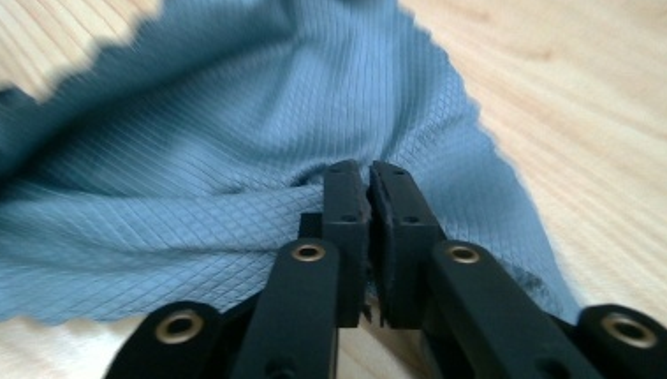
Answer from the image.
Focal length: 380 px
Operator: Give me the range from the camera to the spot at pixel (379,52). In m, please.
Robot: 0.16 meters
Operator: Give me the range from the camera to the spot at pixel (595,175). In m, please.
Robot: 0.14 meters
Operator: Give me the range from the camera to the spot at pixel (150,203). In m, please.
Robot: 0.11 meters
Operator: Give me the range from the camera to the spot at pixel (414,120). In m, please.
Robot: 0.13 meters
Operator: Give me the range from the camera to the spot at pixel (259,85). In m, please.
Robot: 0.15 meters
